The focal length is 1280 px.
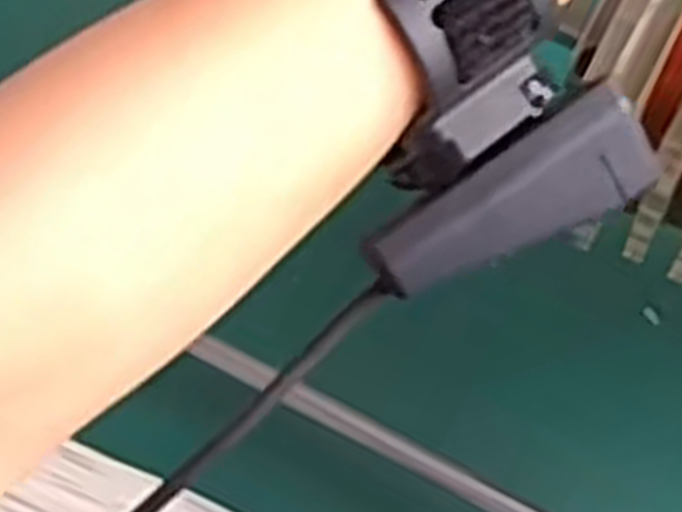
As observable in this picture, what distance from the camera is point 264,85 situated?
25.8 cm

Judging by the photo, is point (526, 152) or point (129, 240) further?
point (526, 152)

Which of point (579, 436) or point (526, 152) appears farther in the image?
point (579, 436)

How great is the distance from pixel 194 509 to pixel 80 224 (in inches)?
11.15

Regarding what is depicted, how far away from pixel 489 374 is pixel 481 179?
0.332m

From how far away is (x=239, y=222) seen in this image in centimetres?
26.5

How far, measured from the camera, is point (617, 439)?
0.607 metres

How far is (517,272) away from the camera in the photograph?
0.618 m

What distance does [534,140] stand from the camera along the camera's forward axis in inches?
11.88

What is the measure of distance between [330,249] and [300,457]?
0.330 ft

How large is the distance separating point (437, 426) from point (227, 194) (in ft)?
1.284

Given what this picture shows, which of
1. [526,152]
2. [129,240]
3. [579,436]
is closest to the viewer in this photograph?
[129,240]

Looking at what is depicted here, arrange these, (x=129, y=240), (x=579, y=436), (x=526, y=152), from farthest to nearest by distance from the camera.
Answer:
(x=579, y=436)
(x=526, y=152)
(x=129, y=240)

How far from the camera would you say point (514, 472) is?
62.0cm

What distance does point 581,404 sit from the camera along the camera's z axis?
61.3 centimetres

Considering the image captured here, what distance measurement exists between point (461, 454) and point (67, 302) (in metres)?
0.409

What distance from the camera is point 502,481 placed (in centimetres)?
61.9

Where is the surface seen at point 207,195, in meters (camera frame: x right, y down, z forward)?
(-0.027, -0.012, 0.253)

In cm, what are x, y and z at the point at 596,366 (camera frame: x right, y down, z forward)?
(11.9, 5.2, 61.1)

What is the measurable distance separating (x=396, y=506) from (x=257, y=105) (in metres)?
0.377

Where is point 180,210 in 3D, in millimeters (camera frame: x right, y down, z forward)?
(-32, -9, 251)

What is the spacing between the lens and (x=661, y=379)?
599mm
